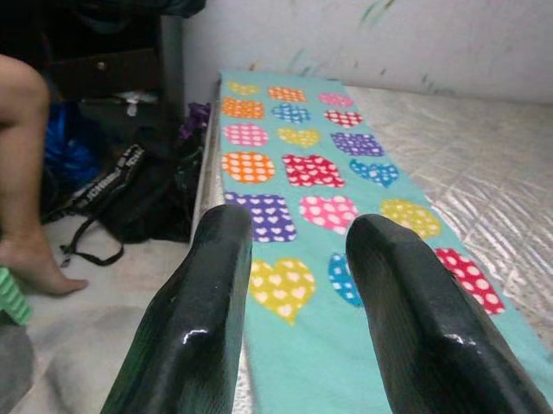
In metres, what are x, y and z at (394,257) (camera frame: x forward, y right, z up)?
(0.075, 0.025, -0.012)

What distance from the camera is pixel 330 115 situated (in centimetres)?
115.5

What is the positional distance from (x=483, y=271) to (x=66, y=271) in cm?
108.7

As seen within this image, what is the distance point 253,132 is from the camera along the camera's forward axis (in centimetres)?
97.4

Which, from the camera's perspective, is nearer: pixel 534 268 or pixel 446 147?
pixel 534 268

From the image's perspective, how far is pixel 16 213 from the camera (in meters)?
0.832

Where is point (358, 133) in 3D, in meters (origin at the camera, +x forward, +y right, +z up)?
(1.075, 0.241, 0.218)

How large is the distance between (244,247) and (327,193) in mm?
712

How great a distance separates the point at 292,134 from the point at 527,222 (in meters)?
0.621

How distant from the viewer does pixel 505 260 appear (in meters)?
0.690

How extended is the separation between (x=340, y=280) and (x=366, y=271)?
20.08 inches

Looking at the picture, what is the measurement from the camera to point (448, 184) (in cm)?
90.3

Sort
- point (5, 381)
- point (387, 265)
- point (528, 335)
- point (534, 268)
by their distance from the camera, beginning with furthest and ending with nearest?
point (5, 381)
point (534, 268)
point (528, 335)
point (387, 265)

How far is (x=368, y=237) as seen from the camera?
0.091 m

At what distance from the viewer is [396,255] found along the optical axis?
0.246ft

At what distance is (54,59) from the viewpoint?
97.4cm

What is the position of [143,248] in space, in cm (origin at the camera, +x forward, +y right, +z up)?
(113.5, -44.5, -14.8)

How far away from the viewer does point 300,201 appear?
747 millimetres

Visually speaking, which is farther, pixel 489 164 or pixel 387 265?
pixel 489 164

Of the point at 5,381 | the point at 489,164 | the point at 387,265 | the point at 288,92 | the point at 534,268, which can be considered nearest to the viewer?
the point at 387,265

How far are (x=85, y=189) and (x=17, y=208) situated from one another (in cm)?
38.6

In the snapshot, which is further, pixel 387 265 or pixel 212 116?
pixel 212 116

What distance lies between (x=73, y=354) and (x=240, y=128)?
0.715 m
